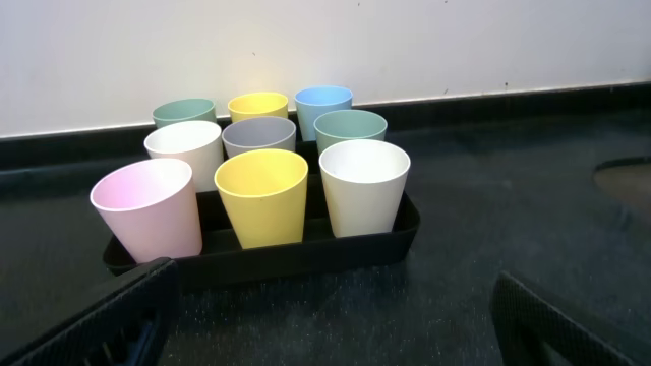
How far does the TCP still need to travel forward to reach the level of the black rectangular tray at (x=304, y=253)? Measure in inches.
5.5 in or so.

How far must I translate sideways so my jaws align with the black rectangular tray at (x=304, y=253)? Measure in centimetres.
Just about 2.0 cm left.

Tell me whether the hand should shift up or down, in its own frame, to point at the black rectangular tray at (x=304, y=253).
Move the gripper down.

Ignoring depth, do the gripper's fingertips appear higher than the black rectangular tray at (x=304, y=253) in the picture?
No.

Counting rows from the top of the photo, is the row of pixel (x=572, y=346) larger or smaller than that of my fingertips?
The row number is larger for pixel (x=572, y=346).

